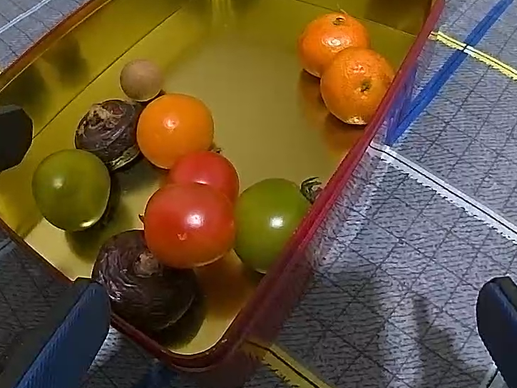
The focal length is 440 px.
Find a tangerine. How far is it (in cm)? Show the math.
Position in the image: (329, 34)
Edges: (299, 58), (359, 21)
Apparent size = sqrt((359 - 299)^2 + (58 - 21)^2) = 70 px
Actual size: about 3.9 cm
Distance from the camera = focal length * actual size / apparent size = 440 * 3.9 / 70 = 24.5 cm
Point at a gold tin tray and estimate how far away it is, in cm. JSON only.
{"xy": [222, 8], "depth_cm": 29.7}
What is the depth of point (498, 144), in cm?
21.8
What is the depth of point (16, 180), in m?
0.206
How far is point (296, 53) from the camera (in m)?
0.263
